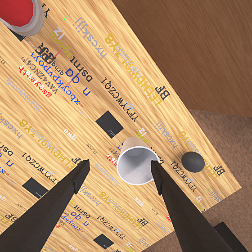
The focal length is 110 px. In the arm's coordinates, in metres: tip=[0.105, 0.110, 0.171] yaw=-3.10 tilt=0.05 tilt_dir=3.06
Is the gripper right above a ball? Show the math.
Ball: at (193, 162)
Where the gripper would land: (121, 126)
Gap right in the image: about 0.186 m
Gap up in the image: about -0.083 m
Image right, in the arm's axes = (cos(yaw), sin(yaw)) = (cos(-3.10), sin(-3.10)) = (-0.999, -0.042)
Image up, in the arm's axes = (-sin(yaw), cos(yaw)) = (0.042, -0.999)
Move = gap right * image right + gap up * image up = 0.186 * (-0.999, -0.042) + (-0.083) * (0.042, -0.999) = (-0.189, 0.075) m
New position = tip + move = (0.105, 0.110) + (-0.189, 0.075) = (-0.084, 0.185) m
Distance to move = sqrt((-0.189)^2 + 0.075^2) = 0.203 m
Lined up (within 0.02 m)? 0.203 >= 0.02, so no
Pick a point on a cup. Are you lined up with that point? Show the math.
Cup: at (136, 162)
Where the gripper would land: (121, 126)
Gap right in the image: about 0.039 m
Gap up in the image: about -0.092 m
Image right, in the arm's axes = (cos(yaw), sin(yaw)) = (cos(-3.10), sin(-3.10)) = (-0.999, -0.042)
Image up, in the arm's axes = (-sin(yaw), cos(yaw)) = (0.042, -0.999)
Move = gap right * image right + gap up * image up = 0.039 * (-0.999, -0.042) + (-0.092) * (0.042, -0.999) = (-0.043, 0.090) m
New position = tip + move = (0.105, 0.110) + (-0.043, 0.090) = (0.062, 0.200) m
Distance to move = sqrt((-0.043)^2 + 0.090^2) = 0.100 m
Lined up (within 0.02 m)? 0.100 >= 0.02, so no
